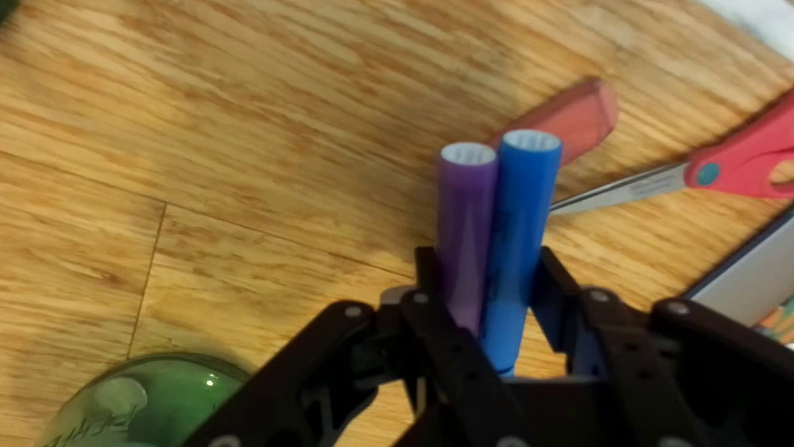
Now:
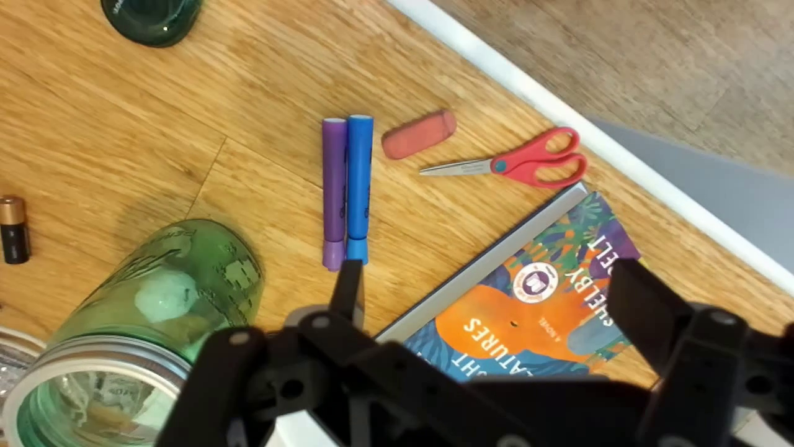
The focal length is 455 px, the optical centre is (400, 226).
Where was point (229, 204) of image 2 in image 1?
[202, 318]
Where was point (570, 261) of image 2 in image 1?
out of view
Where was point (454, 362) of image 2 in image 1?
out of view
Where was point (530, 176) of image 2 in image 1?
[759, 180]
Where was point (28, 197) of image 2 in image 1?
out of view
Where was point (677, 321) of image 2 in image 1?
on the gripper
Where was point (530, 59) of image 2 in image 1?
out of view
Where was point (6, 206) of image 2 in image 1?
out of view
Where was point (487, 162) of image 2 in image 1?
[680, 171]
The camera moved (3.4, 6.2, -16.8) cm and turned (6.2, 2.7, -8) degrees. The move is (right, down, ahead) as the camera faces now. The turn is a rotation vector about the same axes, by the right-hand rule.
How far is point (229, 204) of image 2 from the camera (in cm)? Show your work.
Same point in image 1: (202, 318)
Lens distortion: small
Corrected for the turn = (202, 318) rotated by (-6.2, -2.7, 8) degrees = (155, 341)
Shift in y = 341 - 204 = 137 px
Pixels from centre = 341 - 226 = 115 px
Depth = (focal length * move down - pixels from centre * move ahead) / shift = (455 * 6.2 - 115 * (-16.8)) / 137 = (2821 - (-1932)) / 137 = 4753 / 137 = 34.7 cm
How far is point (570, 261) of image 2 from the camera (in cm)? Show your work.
Same point in image 1: out of view, so can't triangulate
Depth by eye: about 36.2 cm
